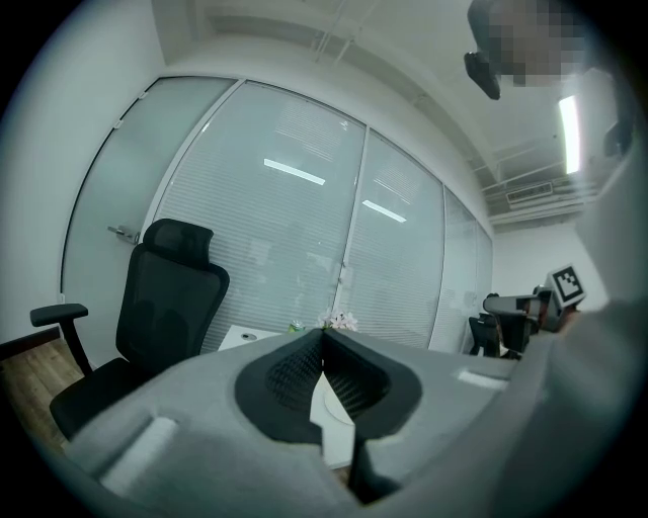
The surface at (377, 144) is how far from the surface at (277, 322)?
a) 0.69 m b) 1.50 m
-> b
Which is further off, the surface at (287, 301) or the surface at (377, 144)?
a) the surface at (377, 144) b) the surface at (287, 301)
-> a
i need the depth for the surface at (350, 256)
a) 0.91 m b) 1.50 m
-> a
